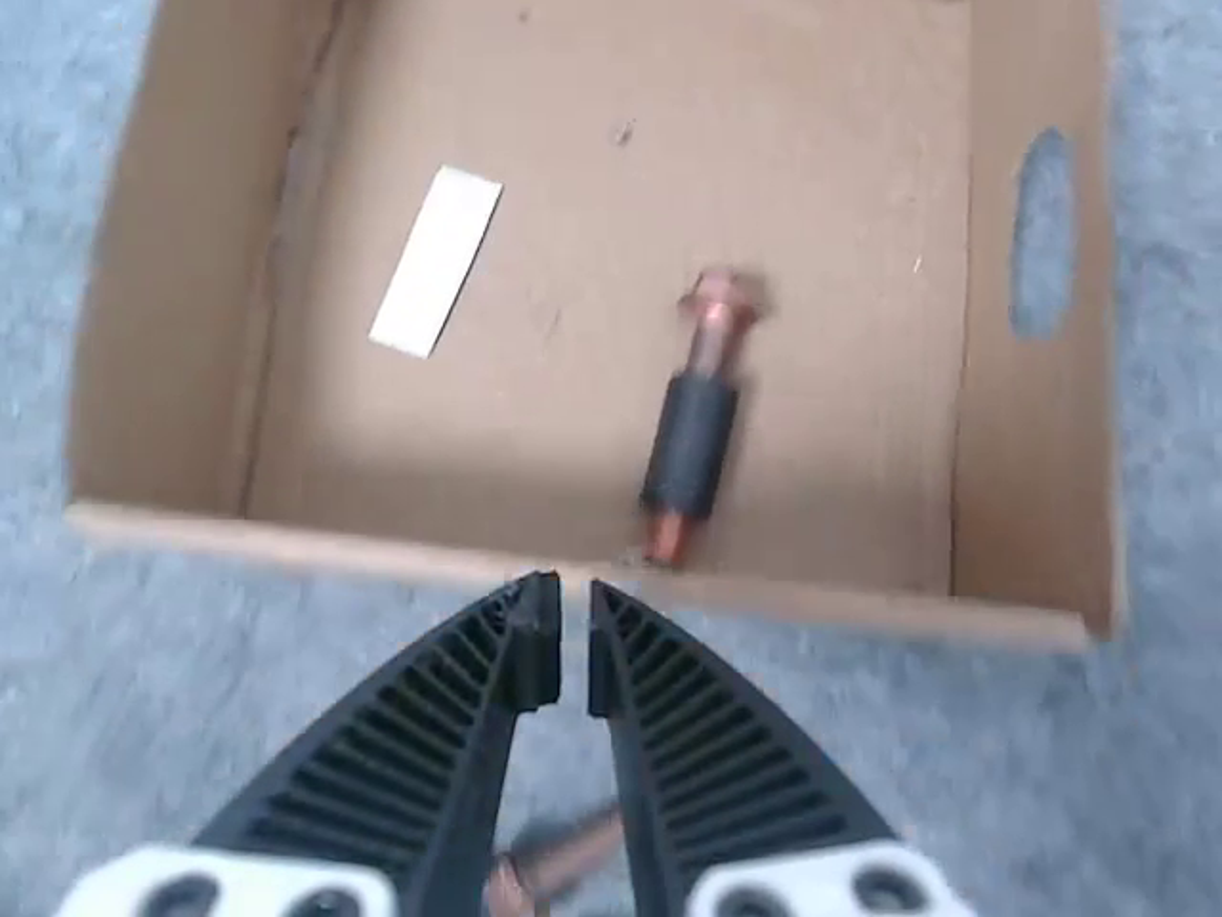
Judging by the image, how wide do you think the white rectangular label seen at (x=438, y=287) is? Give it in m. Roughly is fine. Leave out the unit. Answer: 0.02
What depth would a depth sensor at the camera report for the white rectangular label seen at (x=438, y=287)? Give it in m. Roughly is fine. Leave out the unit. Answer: 0.23
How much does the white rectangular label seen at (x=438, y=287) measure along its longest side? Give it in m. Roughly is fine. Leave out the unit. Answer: 0.05
